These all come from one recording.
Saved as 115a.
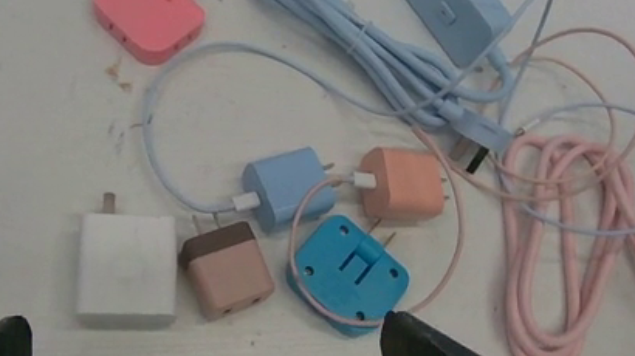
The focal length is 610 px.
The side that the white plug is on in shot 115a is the left.
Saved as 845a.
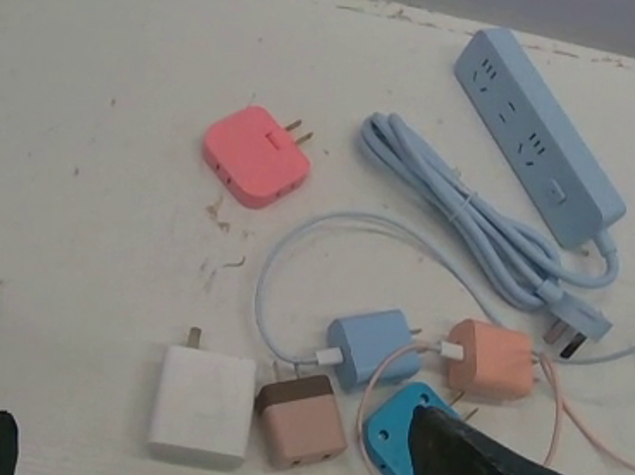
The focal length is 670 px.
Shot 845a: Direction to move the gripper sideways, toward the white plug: left.
